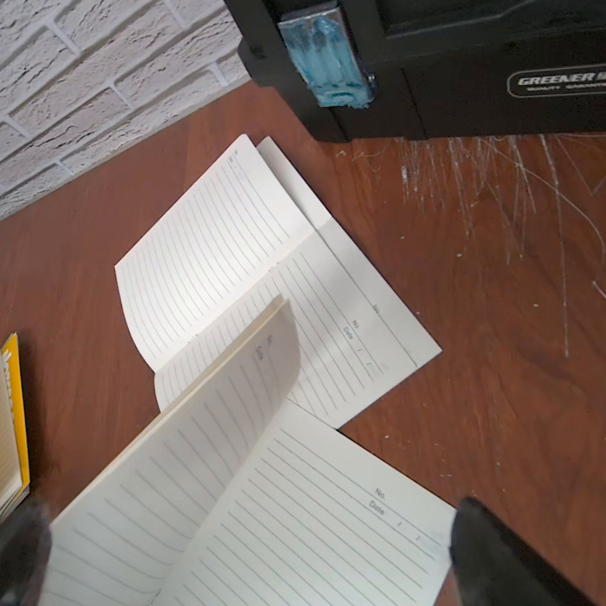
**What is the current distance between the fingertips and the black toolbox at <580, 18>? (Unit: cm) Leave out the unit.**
23.7

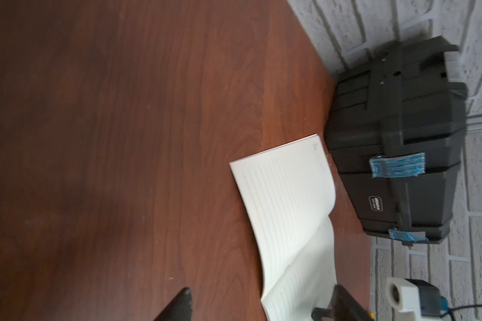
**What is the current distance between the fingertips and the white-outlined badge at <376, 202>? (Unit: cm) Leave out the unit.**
40.6

